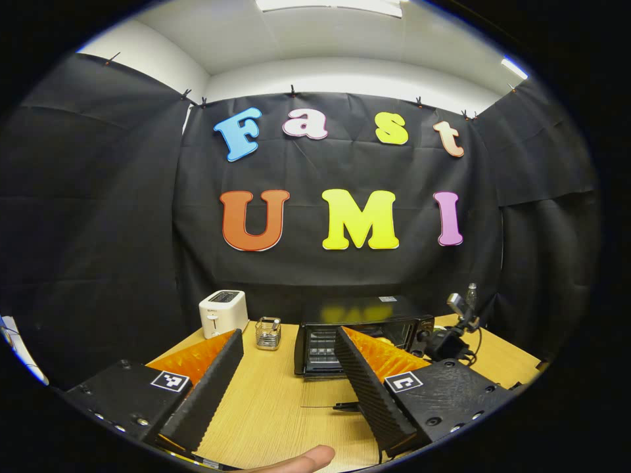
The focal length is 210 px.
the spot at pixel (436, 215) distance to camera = 83.5 cm
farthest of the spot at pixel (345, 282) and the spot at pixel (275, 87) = The spot at pixel (275, 87)
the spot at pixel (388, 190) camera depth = 84.8 cm
